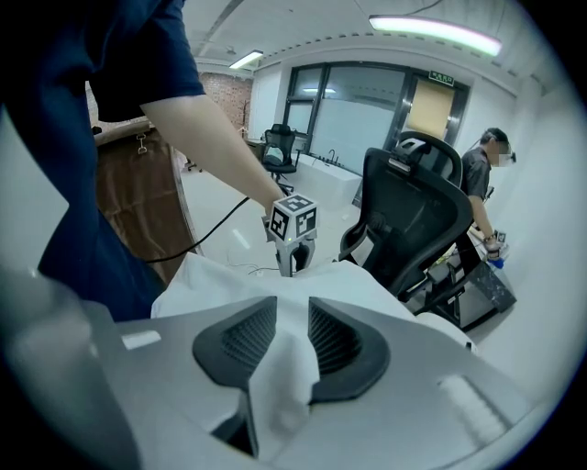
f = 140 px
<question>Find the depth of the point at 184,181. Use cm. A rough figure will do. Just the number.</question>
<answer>224</answer>
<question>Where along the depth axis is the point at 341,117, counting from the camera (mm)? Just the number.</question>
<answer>2100</answer>
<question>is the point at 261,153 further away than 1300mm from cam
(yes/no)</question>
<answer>Yes</answer>
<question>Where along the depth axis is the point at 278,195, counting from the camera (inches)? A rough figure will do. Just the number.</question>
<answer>11</answer>
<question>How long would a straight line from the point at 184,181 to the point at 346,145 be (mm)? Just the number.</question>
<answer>3193</answer>
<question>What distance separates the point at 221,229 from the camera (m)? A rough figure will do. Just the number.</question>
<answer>1.43</answer>
